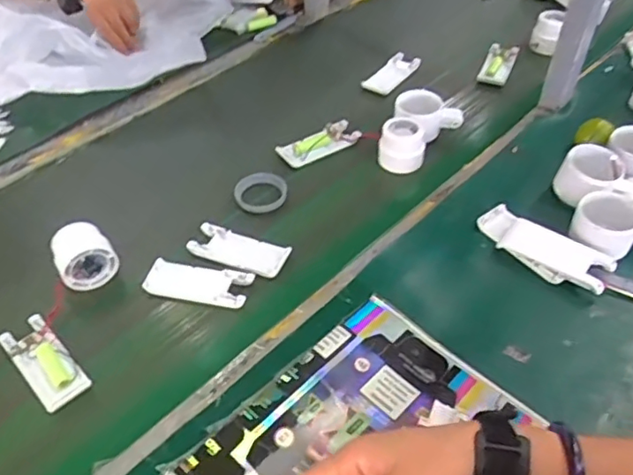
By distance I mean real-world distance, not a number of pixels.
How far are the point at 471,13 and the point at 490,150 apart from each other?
0.45 m

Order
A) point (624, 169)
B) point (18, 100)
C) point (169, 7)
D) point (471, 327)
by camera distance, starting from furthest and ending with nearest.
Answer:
point (169, 7)
point (18, 100)
point (624, 169)
point (471, 327)

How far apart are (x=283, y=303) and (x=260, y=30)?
0.54 meters

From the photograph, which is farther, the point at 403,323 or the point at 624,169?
the point at 624,169

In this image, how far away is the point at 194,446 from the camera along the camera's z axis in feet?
1.50

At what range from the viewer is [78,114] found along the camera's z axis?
31.62 inches

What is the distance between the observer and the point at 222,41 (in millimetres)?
943

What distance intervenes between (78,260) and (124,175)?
0.805ft

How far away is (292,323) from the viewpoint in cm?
54.2

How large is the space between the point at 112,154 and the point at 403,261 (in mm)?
436

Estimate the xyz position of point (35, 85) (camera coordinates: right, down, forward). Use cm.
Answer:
(-37.3, -20.2, 76.4)

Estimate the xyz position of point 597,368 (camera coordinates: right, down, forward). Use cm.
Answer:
(24.2, 11.3, 49.6)

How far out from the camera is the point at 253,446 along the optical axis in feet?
1.50

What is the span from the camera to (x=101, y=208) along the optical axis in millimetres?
756

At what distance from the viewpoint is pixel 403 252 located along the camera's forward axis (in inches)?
23.27

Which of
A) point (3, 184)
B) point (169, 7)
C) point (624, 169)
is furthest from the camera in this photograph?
point (169, 7)

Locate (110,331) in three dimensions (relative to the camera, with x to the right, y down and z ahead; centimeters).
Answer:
(-19.8, 9.0, 55.3)

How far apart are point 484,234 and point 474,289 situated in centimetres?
7.4

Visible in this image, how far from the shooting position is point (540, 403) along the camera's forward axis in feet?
1.56

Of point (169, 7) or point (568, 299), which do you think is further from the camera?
point (169, 7)

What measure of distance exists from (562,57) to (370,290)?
410mm

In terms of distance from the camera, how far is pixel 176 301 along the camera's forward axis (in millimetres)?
572

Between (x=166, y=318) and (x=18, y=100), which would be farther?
(x=18, y=100)
